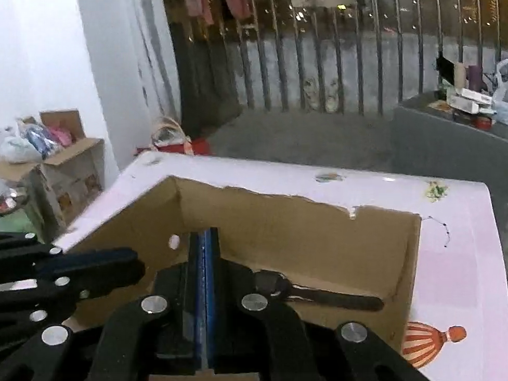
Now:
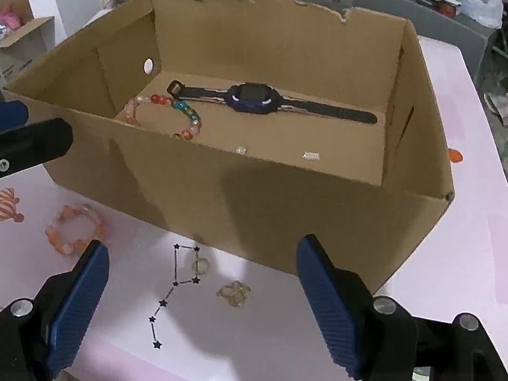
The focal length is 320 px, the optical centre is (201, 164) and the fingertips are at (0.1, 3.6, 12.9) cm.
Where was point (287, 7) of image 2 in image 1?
[300, 203]
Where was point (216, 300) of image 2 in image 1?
out of view
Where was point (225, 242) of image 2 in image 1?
out of view
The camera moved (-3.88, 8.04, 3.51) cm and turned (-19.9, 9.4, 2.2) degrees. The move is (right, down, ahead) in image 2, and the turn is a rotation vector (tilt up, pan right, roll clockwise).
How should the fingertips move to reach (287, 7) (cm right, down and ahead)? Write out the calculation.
Same point in image 1: (300, 203)
Lens distortion: too large to triangulate
Estimated depth ≈ 27.5 cm
Right of the camera ≈ 8.4 cm
Down from the camera ≈ -15.2 cm
Offset = (right, down, depth) − fingertips = (8.4, -15.2, 27.5) − (0.1, 3.6, 12.9) = (8.3, -18.8, 14.6) cm
Would the fingertips close on that exact spot? no
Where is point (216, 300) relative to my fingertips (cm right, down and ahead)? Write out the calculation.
Same point in image 1: out of view, so can't triangulate
Estimated depth ≈ 19.9 cm
Right of the camera ≈ 1.0 cm
Down from the camera ≈ 9.0 cm
Offset = (right, down, depth) − fingertips = (1.0, 9.0, 19.9) − (0.1, 3.6, 12.9) = (0.9, 5.4, 7.0) cm
Would the fingertips close on that exact spot? no
